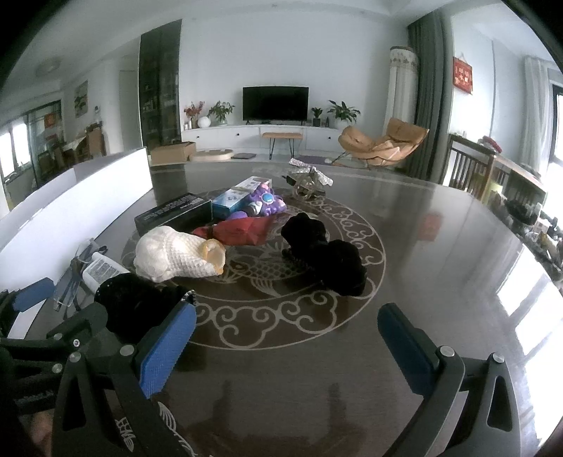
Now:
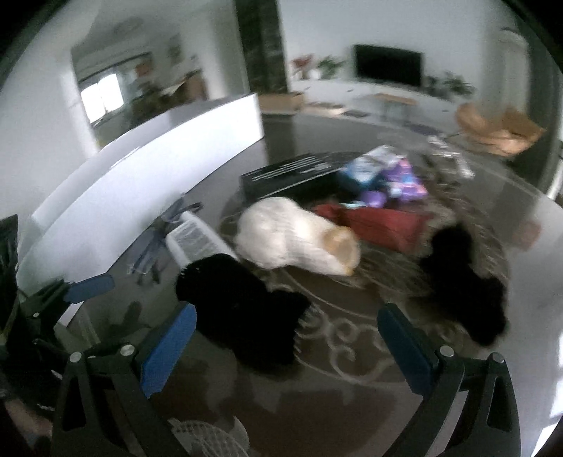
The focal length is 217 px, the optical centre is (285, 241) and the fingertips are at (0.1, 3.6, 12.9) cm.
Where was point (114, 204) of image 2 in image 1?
[36, 252]
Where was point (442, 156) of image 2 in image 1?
[302, 173]
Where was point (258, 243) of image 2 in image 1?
[149, 260]
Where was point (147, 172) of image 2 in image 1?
[62, 220]
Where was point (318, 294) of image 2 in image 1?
[201, 293]
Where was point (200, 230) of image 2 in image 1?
[107, 264]
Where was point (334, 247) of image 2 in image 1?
[207, 254]
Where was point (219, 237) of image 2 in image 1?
[122, 267]
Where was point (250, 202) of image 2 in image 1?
[142, 235]
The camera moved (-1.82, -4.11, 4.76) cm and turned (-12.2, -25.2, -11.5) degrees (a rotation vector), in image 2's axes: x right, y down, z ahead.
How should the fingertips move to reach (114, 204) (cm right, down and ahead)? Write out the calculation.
Same point in image 1: (36, 252)
Lens distortion: too large to triangulate
Depth by eye ≈ 19.6 cm
Right of the camera ≈ -20.4 cm
Down from the camera ≈ -4.4 cm
From the fingertips = (right, down, depth) − fingertips = (-20.4, -4.4, 19.6) − (0.1, 3.6, 12.9) = (-20.5, -8.0, 6.7) cm
Would closing now pinch that exact spot? no
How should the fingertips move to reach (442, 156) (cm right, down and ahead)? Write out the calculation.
Same point in image 1: (302, 173)
Lens distortion: too large to triangulate
Depth by eye ≈ 21.5 cm
Right of the camera ≈ 20.8 cm
Down from the camera ≈ -11.2 cm
From the fingertips = (right, down, depth) − fingertips = (20.8, -11.2, 21.5) − (0.1, 3.6, 12.9) = (20.7, -14.8, 8.6) cm
Would closing now pinch that exact spot? no
